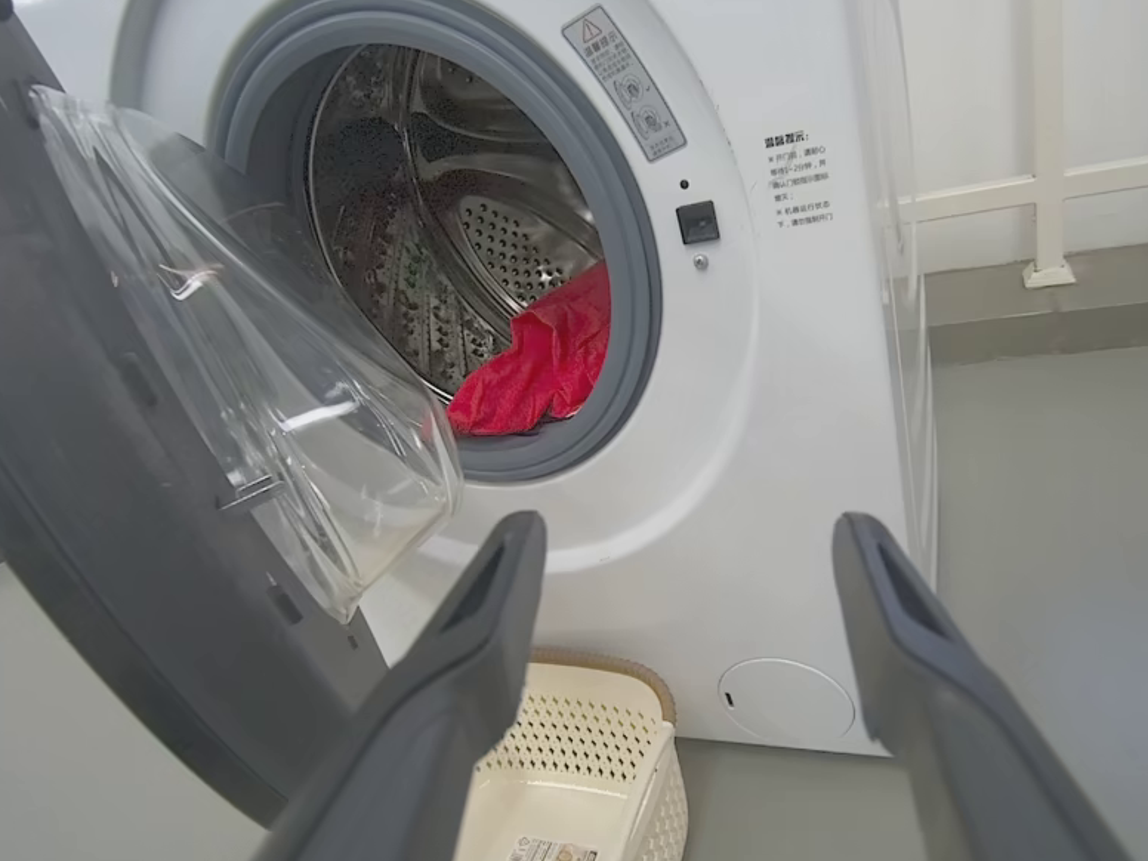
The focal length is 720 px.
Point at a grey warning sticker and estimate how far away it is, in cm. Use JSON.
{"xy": [598, 42], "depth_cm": 36.2}
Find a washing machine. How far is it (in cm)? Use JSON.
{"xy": [545, 82], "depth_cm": 37.7}
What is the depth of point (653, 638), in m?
0.55
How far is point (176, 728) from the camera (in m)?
0.18
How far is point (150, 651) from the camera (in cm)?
17.5
